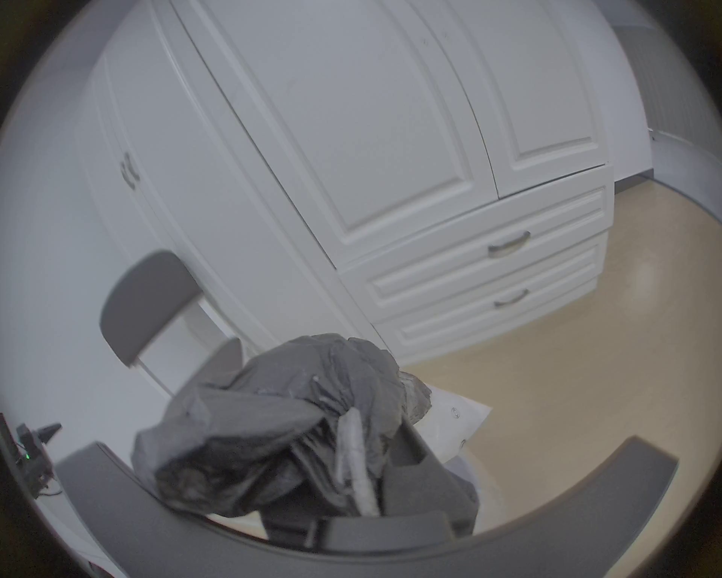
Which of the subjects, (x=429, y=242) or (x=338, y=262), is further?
(x=338, y=262)

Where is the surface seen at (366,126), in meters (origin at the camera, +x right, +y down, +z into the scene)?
(0.011, -0.292, 0.287)

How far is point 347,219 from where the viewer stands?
0.393 m

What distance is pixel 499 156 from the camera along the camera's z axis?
287 millimetres

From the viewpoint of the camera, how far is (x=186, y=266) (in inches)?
19.07

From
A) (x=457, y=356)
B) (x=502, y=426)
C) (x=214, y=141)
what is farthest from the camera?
(x=457, y=356)

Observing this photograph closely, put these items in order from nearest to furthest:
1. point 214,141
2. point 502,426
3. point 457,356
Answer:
point 214,141
point 502,426
point 457,356

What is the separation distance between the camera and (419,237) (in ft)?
1.284

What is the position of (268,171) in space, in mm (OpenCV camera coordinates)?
(-188, -239, 338)

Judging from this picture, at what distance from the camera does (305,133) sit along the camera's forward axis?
297mm

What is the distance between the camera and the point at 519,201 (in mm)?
319

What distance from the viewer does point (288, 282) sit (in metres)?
0.494

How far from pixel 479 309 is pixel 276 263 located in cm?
56.0

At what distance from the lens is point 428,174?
0.329 m

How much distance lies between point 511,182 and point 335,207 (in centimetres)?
37.6

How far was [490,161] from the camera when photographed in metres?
0.295

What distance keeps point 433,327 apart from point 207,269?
69.7 cm

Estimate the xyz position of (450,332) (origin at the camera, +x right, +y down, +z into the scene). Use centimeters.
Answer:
(27.3, 13.1, 55.3)

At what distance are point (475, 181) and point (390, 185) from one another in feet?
0.564

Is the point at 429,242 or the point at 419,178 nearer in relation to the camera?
the point at 419,178

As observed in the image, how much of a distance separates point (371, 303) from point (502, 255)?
341 mm

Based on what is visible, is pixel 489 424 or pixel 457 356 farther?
pixel 457 356

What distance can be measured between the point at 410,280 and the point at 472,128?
0.345m
